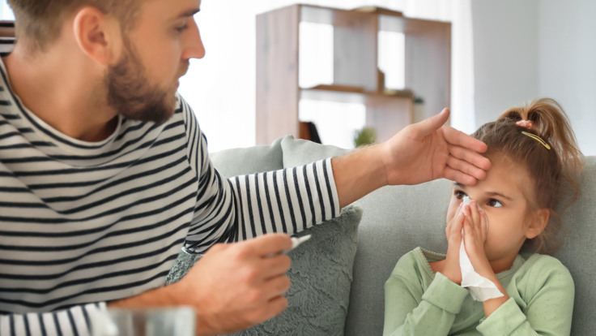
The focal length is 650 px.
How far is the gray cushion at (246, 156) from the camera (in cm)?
181.7
